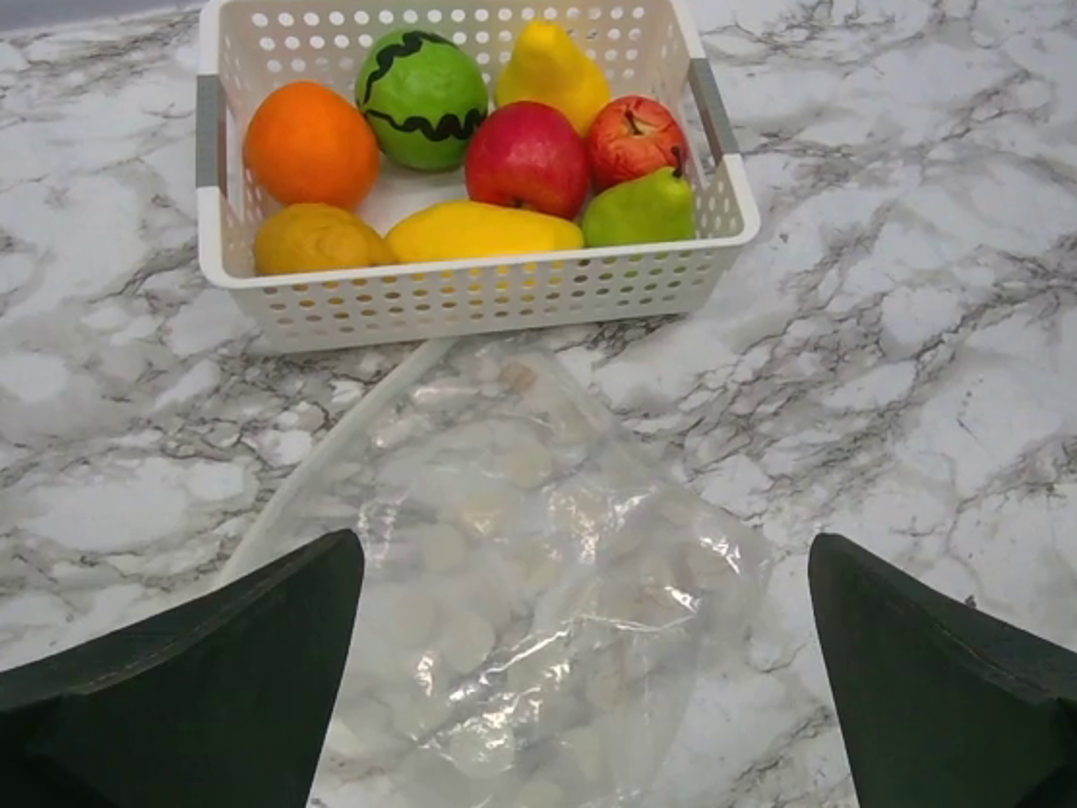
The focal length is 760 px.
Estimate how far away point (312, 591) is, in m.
0.125
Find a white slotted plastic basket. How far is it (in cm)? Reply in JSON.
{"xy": [260, 41], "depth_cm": 46.8}
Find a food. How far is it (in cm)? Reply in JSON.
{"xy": [308, 148], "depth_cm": 42.5}
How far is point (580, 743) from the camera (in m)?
0.408
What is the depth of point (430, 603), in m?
0.421
